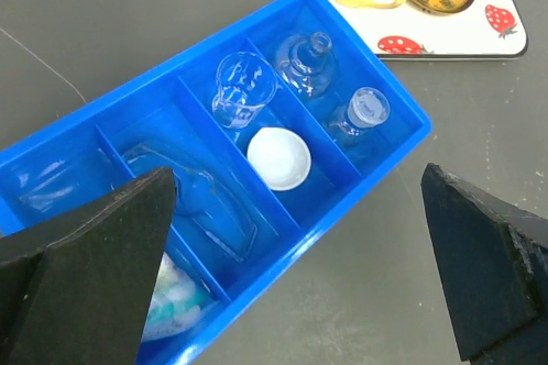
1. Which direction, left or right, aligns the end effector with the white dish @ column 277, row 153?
left
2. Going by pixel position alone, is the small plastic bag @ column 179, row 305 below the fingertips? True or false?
true
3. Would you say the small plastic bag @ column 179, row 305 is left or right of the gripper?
left
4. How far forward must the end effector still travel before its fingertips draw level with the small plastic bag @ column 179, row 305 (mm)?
approximately 25 millimeters
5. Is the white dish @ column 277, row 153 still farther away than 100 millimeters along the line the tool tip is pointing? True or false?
true
